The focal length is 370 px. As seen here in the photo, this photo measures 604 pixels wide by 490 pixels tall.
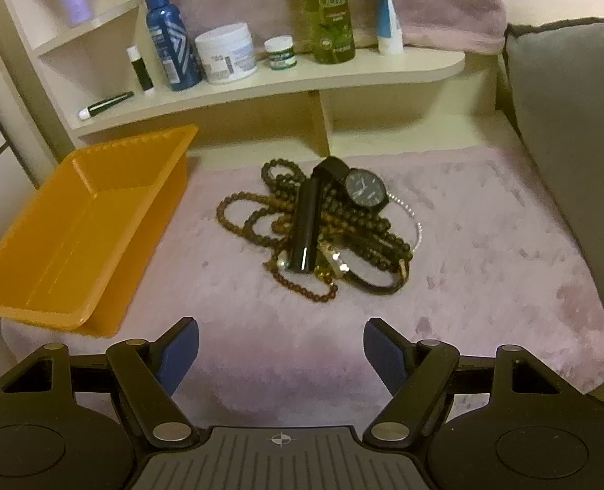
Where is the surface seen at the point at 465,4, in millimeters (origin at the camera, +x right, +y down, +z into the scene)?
(188, -266, 324)

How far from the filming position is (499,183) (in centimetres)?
33.2

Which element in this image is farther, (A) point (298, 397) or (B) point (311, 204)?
(B) point (311, 204)

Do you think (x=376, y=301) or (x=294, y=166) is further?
(x=294, y=166)

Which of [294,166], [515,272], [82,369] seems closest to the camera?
[82,369]

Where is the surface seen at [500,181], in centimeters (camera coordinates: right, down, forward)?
(20.1, -6.2, 33.4)

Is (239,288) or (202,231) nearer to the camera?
(239,288)

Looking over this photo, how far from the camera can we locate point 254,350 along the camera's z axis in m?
0.26

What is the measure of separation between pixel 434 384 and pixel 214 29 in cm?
44.4

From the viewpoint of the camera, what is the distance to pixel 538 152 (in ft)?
1.05

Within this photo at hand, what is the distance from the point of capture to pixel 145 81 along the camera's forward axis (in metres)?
0.42

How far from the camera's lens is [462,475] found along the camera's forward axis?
0.04 metres

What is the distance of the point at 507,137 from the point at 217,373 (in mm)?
409

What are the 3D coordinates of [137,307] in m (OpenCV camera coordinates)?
(-0.147, 0.057, 0.308)

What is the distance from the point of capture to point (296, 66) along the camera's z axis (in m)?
0.38

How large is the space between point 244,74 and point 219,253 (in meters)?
0.20

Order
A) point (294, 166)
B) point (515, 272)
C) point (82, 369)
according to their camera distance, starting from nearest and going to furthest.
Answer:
point (82, 369) < point (515, 272) < point (294, 166)

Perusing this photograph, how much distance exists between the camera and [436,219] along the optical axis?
31.5 cm

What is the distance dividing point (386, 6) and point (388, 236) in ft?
0.78

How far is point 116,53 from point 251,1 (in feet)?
0.72

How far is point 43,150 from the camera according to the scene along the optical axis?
0.52m

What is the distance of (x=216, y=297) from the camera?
0.30 m

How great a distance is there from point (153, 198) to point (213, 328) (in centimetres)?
14.1
